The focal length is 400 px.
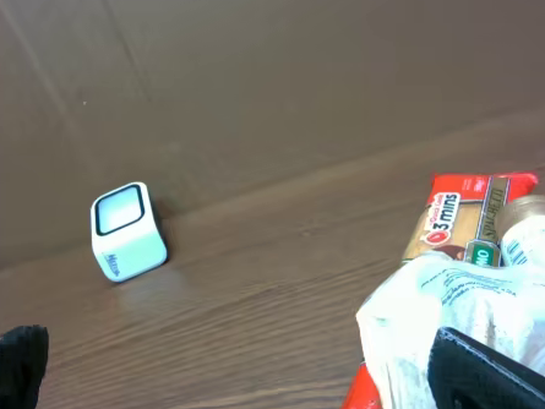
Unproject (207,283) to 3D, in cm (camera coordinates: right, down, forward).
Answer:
(-7.6, 9.1, 45.5)

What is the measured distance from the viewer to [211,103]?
57.5cm

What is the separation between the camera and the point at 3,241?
0.70m

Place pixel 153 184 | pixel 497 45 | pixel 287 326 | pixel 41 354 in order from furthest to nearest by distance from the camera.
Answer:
pixel 153 184 > pixel 497 45 > pixel 287 326 > pixel 41 354

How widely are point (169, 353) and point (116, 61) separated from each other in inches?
16.03

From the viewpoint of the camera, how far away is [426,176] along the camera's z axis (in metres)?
0.50

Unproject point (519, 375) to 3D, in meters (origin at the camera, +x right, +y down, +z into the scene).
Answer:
(0.043, 0.030, 0.073)

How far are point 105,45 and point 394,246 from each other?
0.46 m

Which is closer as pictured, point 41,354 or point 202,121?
point 41,354

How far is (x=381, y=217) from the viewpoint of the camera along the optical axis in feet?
1.50

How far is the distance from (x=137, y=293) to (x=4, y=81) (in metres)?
0.39

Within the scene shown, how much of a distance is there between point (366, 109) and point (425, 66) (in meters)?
0.09

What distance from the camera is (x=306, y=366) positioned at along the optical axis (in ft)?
1.03

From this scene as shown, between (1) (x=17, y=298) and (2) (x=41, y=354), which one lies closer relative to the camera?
(2) (x=41, y=354)

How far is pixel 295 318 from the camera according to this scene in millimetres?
362

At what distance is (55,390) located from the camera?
0.38 metres

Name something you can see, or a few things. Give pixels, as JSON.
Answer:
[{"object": "small bottle", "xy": [539, 223]}]

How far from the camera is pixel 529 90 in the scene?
1.858ft
